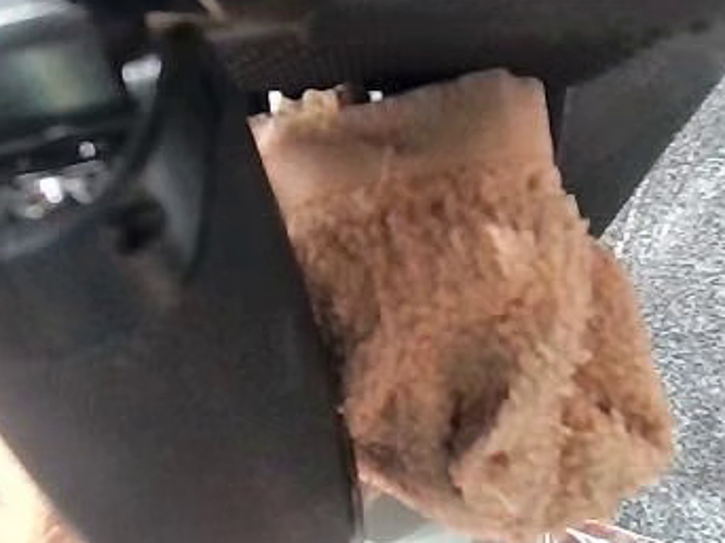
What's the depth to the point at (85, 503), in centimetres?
7.4 centimetres, roughly.

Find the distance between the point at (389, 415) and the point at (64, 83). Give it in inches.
roughly 1.8 inches

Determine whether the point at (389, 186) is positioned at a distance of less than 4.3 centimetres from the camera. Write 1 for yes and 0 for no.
0

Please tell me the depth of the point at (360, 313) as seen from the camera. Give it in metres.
Approximately 0.069 metres.

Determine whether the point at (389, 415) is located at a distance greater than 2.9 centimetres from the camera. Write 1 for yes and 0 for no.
1

